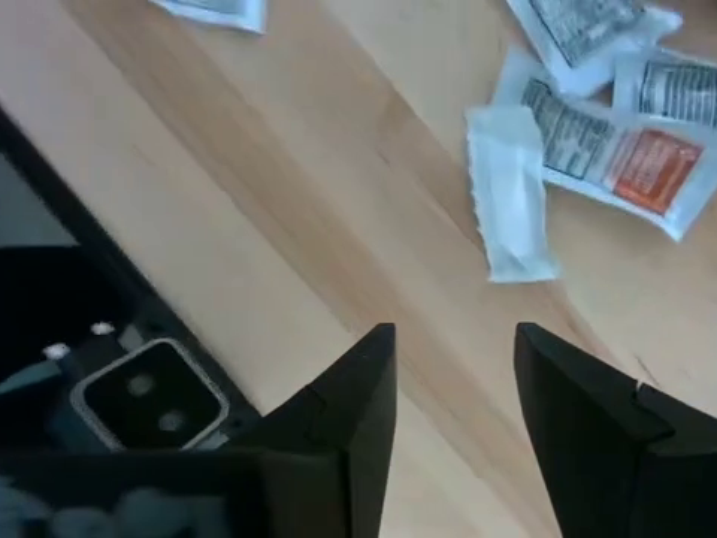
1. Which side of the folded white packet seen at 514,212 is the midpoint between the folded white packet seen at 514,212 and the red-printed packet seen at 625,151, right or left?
right
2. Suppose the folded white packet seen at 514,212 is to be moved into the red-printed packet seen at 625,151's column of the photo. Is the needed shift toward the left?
no
